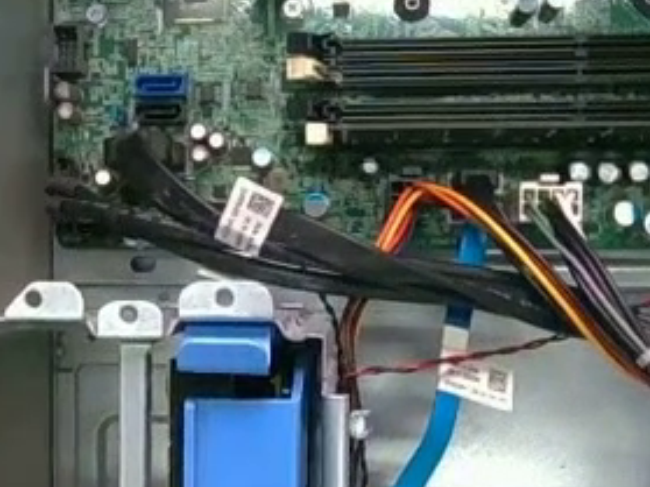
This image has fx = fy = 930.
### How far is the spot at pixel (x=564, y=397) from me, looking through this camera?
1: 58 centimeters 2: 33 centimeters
2

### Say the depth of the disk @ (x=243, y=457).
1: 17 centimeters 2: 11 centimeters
1

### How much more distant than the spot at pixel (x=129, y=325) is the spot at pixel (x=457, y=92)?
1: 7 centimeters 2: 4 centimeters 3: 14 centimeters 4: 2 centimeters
3

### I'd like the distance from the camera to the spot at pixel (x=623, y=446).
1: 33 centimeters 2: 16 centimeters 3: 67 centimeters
1

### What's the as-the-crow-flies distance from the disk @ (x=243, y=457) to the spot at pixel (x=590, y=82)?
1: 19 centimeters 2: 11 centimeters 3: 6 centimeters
1

